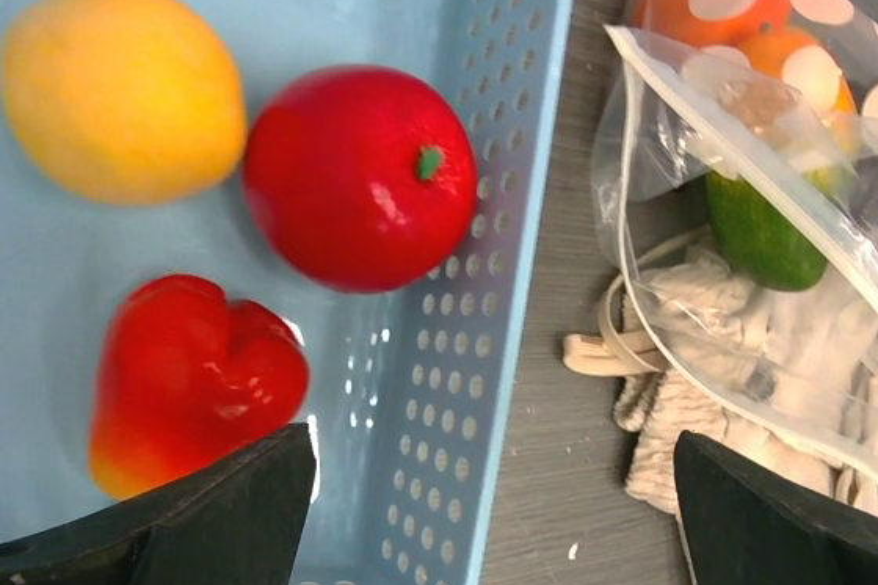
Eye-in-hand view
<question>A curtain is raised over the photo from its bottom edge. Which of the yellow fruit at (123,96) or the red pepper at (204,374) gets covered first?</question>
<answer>the red pepper</answer>
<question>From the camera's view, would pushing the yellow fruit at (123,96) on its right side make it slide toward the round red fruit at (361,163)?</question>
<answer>no</answer>
